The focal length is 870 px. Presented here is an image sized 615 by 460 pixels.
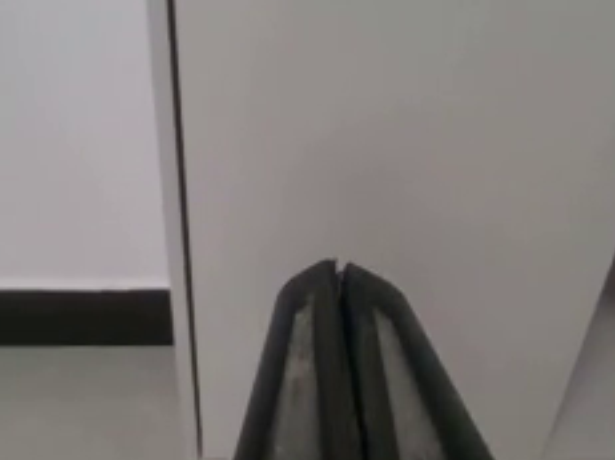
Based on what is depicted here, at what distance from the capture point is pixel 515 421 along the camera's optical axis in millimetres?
634

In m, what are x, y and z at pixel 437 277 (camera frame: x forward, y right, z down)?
(0.540, 0.078, 0.030)

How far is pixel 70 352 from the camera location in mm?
934

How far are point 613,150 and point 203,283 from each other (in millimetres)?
242

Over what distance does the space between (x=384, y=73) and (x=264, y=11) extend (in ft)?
0.23

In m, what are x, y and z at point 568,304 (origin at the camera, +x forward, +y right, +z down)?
(0.564, 0.165, 0.048)

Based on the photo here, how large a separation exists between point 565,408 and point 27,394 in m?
0.53

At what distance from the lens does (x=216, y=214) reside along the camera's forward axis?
49.0cm

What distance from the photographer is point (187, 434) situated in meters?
0.60

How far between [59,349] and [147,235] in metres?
0.18

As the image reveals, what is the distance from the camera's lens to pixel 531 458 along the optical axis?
66.4cm

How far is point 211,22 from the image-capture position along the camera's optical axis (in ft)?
1.39

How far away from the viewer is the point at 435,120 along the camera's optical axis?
1.548ft

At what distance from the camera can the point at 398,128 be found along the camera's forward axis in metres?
0.47

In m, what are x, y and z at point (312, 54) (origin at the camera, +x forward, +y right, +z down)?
(0.440, 0.002, -0.085)

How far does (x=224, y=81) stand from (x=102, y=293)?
513 millimetres

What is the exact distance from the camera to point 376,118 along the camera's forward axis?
1.531 feet

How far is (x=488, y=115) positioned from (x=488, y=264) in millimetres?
104
